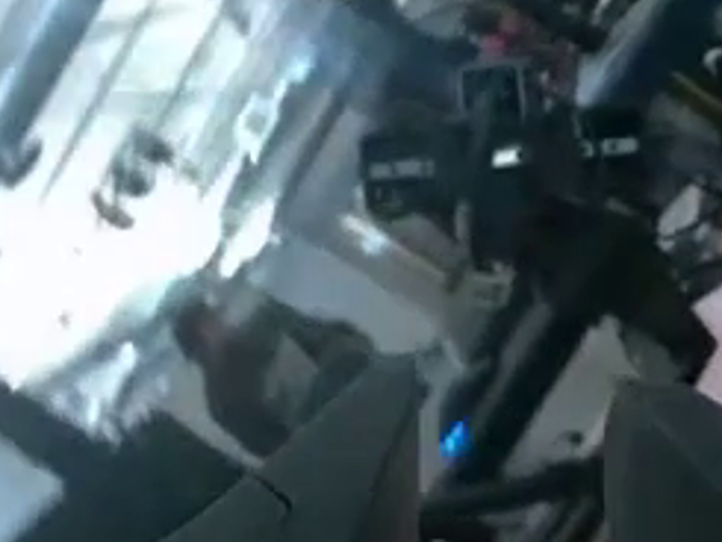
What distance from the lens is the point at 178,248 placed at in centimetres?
423.1

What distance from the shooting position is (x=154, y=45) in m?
4.16

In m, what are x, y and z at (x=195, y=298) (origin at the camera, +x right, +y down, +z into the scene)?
(-0.713, 0.118, 4.233)

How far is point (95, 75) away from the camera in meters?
4.11

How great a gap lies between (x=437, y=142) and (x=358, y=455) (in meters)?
0.56

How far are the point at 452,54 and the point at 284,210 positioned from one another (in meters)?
3.20

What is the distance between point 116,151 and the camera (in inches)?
163.40

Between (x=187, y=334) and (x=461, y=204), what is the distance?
144.08 inches

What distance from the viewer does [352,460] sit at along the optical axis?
3.08 inches

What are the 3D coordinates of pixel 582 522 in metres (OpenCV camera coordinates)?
(0.180, 0.204, 0.774)

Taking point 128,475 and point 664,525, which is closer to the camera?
point 664,525

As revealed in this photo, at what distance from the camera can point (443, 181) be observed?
24.67 inches

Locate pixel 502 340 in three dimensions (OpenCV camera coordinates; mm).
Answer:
(184, 89, 1231)

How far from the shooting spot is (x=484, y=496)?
786 millimetres

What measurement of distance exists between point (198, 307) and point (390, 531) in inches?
165.83

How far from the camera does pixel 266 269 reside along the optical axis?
4269mm

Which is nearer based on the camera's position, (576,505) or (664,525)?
(664,525)

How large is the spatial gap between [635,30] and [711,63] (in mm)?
195

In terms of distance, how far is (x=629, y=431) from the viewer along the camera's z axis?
0.09 meters

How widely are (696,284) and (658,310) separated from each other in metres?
0.04
